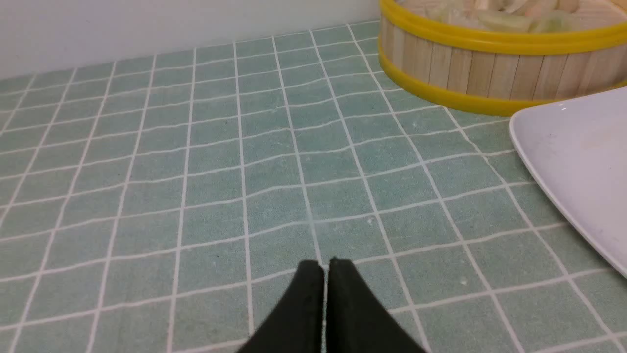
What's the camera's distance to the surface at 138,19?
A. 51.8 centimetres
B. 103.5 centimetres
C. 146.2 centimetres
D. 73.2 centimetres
A
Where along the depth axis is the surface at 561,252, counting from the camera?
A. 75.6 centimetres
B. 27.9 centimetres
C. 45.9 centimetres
B
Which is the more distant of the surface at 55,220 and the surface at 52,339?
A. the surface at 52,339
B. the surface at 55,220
B
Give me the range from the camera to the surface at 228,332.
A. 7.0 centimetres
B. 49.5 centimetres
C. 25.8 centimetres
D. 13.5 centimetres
C
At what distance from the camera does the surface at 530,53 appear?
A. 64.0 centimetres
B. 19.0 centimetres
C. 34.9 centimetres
C
